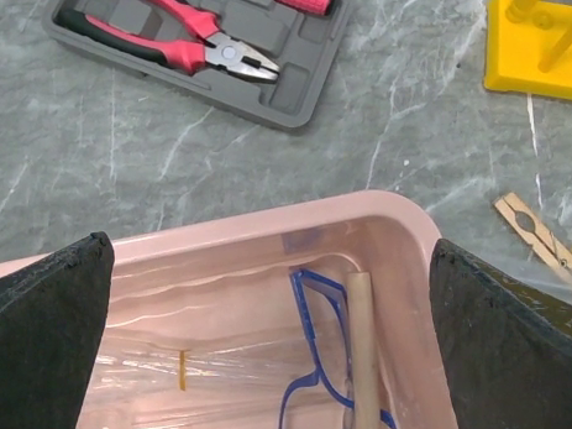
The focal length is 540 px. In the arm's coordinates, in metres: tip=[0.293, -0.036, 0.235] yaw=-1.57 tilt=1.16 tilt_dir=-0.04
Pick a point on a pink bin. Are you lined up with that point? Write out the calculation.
Pink bin: at (264, 220)
Going straight down, the gripper lands at: (255, 295)
Offset right in the image ~ 0.001 m
Offset up in the image ~ 0.023 m
Image right, in the arm's axes = (cos(yaw), sin(yaw)) = (cos(-1.57), sin(-1.57)) = (0.001, -1.000)
Image up, in the arm's axes = (-sin(yaw), cos(yaw)) = (1.000, 0.001)
Move = offset right * image right + offset up * image up = 0.001 * (0.001, -1.000) + 0.023 * (1.000, 0.001) = (0.023, -0.001) m
Target = tip + move = (0.293, -0.036) + (0.023, -0.001) = (0.316, -0.037) m
Length of the move = sqrt(0.023**2 + (-0.001)**2) = 0.023 m
Lined up (within 0.02 m)? 0.023 >= 0.02, so no
